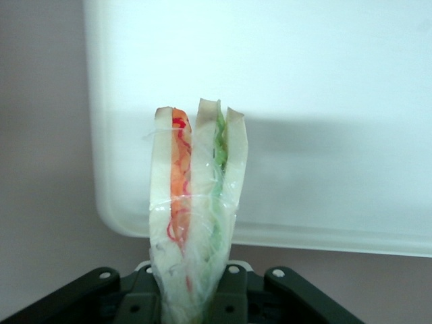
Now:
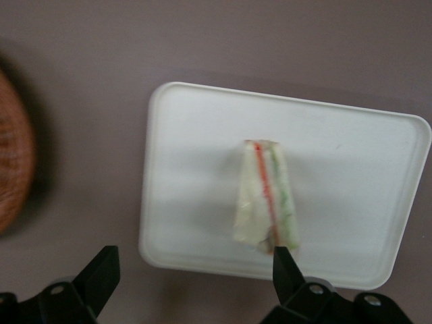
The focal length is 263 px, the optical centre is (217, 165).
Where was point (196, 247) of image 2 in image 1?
hidden
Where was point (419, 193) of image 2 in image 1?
out of view
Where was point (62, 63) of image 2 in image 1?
out of view
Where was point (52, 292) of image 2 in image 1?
on the gripper
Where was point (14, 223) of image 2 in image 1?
out of view
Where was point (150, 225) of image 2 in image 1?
[117, 173]
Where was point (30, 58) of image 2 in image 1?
out of view
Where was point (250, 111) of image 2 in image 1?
out of view
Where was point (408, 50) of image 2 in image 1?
out of view
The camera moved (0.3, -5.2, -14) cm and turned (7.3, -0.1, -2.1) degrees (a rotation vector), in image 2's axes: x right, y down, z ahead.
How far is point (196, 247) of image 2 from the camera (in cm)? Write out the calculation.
Match in image 1: hidden, so can't triangulate
Estimated depth: about 38.9 cm
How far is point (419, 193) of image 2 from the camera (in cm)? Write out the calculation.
Match in image 1: out of view, so can't triangulate
Estimated depth: about 37.1 cm
